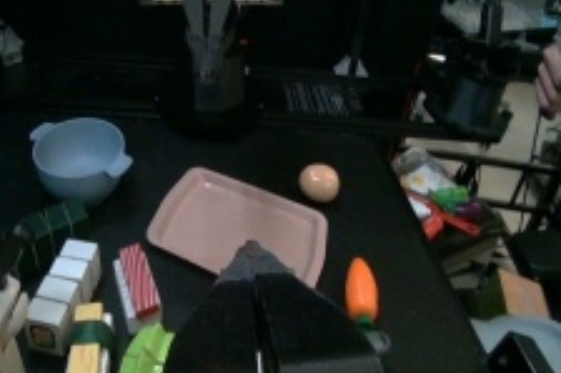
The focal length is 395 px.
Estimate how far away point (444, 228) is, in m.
0.88
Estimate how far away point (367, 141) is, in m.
0.67
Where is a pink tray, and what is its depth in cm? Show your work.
Pixel: (234, 221)
Edge pixels: (162, 204), (321, 262)
Size in pixels = √((321 − 162)² + (262 − 204)²) = 169 px
Actual size ≈ 20.8 cm
Depth = focal length × actual size / size in pixels = 395 × 20.8 / 169 = 48.6 cm
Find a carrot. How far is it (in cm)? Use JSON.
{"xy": [359, 289], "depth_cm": 42.3}
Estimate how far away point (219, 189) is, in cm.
55.0
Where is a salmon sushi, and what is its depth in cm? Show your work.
Pixel: (136, 284)
Edge pixels: (117, 292), (154, 284)
Size in pixels = √((154 − 117)² + (292 − 284)²) = 38 px
Actual size ≈ 3.8 cm
Depth = focal length × actual size / size in pixels = 395 × 3.8 / 38 = 39.5 cm
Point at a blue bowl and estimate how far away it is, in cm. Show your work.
Pixel: (76, 153)
Edge pixels: (77, 118), (87, 203)
Size in pixels = √((87 − 77)² + (203 − 118)²) = 86 px
Actual size ≈ 11.0 cm
Depth = focal length × actual size / size in pixels = 395 × 11.0 / 86 = 50.5 cm
